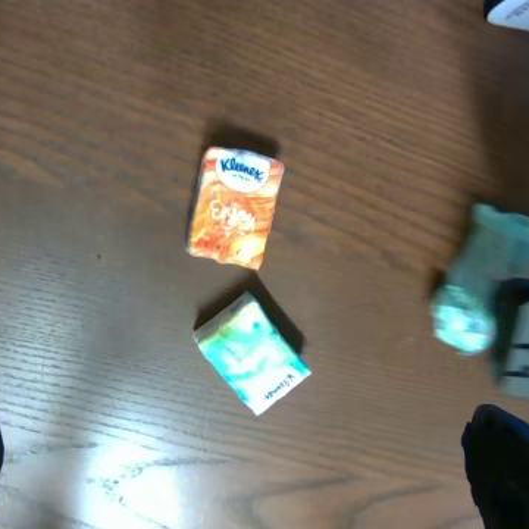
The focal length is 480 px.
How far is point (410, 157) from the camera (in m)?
0.36
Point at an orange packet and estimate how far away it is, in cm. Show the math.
Pixel: (240, 175)
Endpoints: (220, 262), (245, 152)
Apparent size = sqrt((245 - 220)^2 + (262 - 152)^2) = 113 px
True size ≈ 7.4 cm
Distance = focal length * true size / apparent size = 480 * 7.4 / 113 = 31.4 cm
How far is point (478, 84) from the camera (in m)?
0.36
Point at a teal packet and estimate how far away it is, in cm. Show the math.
Pixel: (246, 350)
Endpoints: (218, 313), (283, 396)
Apparent size = sqrt((283 - 218)^2 + (396 - 313)^2) = 105 px
True size ≈ 7.7 cm
Distance = focal length * true size / apparent size = 480 * 7.7 / 105 = 35.2 cm
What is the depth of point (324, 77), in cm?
34.1
